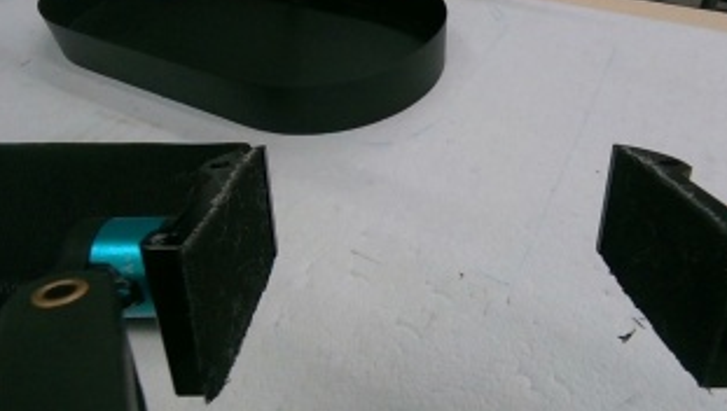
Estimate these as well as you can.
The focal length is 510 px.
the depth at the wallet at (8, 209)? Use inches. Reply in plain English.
About 9.1 inches from the camera.

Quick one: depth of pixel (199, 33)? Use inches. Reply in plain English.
I'd say 14.3 inches.

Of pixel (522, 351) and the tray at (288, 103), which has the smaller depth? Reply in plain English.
Pixel (522, 351) is in front.

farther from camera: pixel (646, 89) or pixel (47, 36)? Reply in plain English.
The more distant is pixel (47, 36).

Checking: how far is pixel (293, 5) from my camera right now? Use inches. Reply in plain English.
15.1 inches, roughly.

